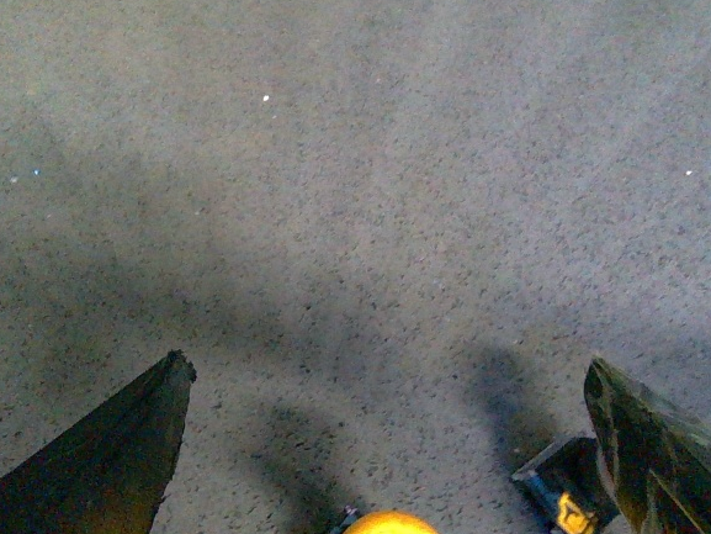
Q: Compared with the spot at pixel (569,247), is the spot at pixel (81,488) closer to the camera?
A: Yes
Q: Looking at this photo, what's the depth of the spot at pixel (589,28)? Tell me briefly.
A: It's roughly 42.6 centimeters from the lens.
Q: Estimate, in the real 3D scene, the distance from the spot at pixel (380,125) to the spot at pixel (81,488). Tell me briefly.
A: Just about 29.4 centimeters.
Q: Need depth of the spot at pixel (146,218) from the camera. Tell me briefly.
A: Roughly 26.5 centimeters.
Q: which of the spot at pixel (564,93) and the spot at pixel (497,366) does the camera see from farther away
Tell me briefly.
A: That would be the spot at pixel (564,93).
Q: Tell me the distance from the viewpoint to the spot at pixel (380,125). Tell me briefly.
A: 32.6 centimeters.
Q: For the log: distance between the spot at pixel (589,28) and the spot at pixel (564,93)? Tell me briefly.
A: Around 10.4 centimeters.
